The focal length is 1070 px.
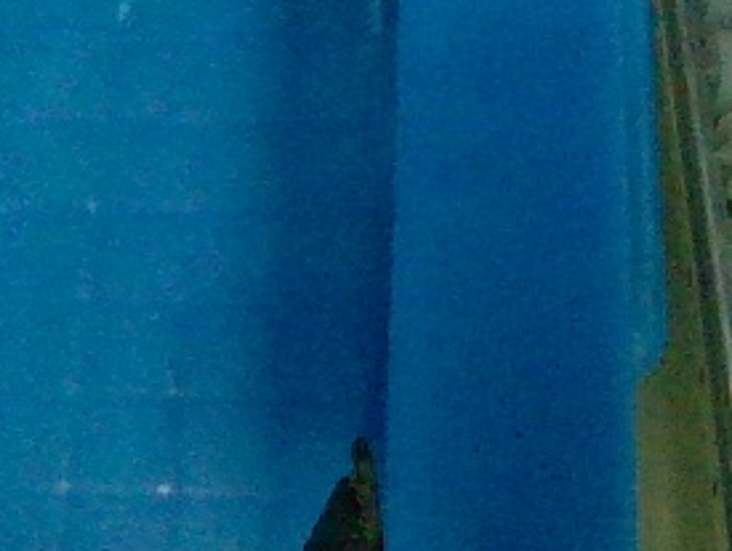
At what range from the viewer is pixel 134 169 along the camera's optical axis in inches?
9.75

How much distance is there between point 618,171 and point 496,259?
0.01m

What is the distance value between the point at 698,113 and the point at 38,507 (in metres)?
0.24

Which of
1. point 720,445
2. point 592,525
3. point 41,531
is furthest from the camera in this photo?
point 720,445

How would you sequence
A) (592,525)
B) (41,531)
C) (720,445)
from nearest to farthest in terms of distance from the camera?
(592,525) < (41,531) < (720,445)

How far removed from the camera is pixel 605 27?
75 mm

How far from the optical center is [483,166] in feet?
0.24

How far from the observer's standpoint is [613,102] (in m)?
0.07

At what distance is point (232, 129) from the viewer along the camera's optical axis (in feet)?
0.82

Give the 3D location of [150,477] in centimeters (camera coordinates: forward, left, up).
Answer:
(22.7, 4.6, -4.3)

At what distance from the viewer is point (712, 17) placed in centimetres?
39.9

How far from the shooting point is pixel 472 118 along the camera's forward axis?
2.90 inches

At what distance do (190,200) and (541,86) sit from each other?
180 mm

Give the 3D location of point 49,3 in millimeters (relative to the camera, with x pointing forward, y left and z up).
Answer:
(259, 78, 67)

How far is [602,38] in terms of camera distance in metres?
0.07

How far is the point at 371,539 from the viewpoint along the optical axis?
0.250 feet

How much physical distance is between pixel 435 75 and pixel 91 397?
0.17 m

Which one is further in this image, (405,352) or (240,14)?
(240,14)

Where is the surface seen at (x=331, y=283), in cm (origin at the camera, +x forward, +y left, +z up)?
(23.9, 0.8, -0.2)

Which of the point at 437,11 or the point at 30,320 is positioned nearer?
the point at 437,11

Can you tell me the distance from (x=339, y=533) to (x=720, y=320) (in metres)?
0.26

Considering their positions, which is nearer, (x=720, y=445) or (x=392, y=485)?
(x=392, y=485)
